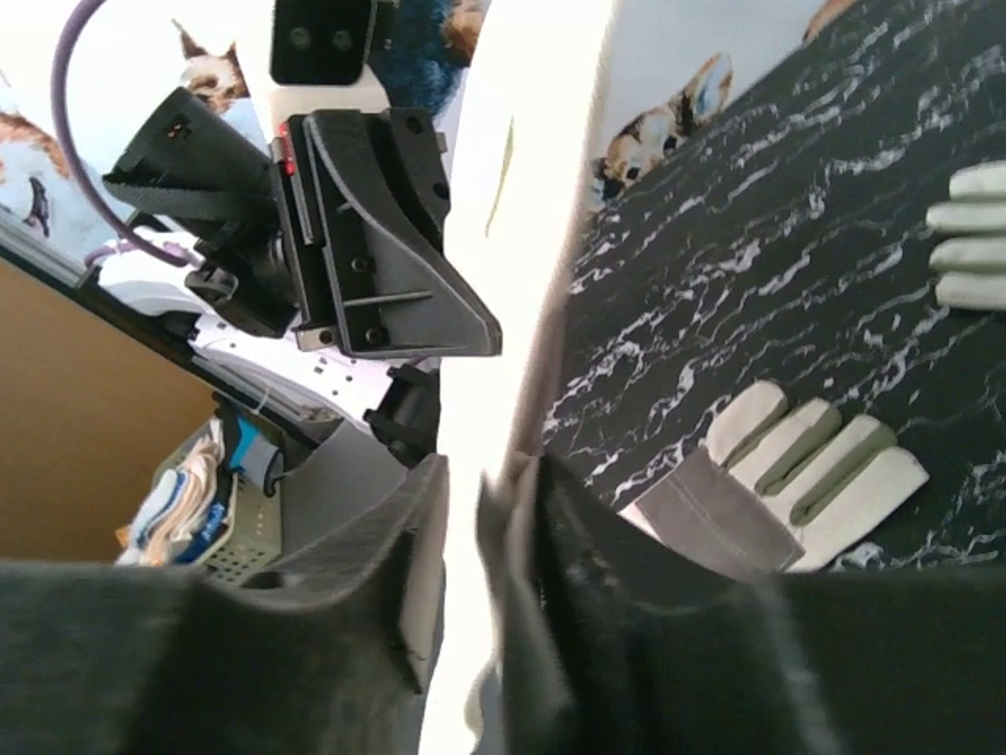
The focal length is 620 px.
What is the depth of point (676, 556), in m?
0.086
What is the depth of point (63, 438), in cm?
100.1
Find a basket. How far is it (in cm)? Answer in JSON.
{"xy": [249, 546], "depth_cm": 77.7}
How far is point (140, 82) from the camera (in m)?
0.635
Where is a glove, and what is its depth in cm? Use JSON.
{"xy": [783, 488], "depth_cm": 44.1}
